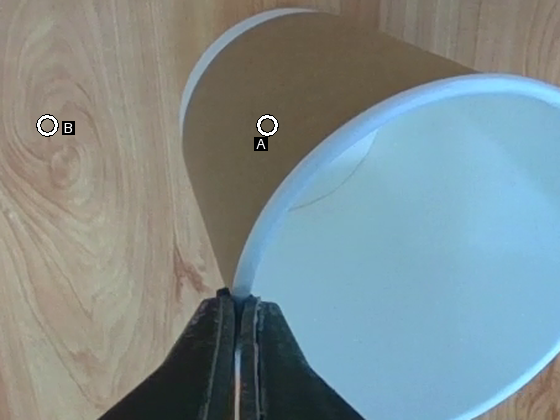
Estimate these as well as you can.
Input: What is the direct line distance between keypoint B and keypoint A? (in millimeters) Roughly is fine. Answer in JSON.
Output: {"estimate_mm": 115}
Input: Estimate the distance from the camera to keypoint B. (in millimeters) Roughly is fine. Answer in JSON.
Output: {"estimate_mm": 251}
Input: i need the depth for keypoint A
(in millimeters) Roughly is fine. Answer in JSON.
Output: {"estimate_mm": 161}
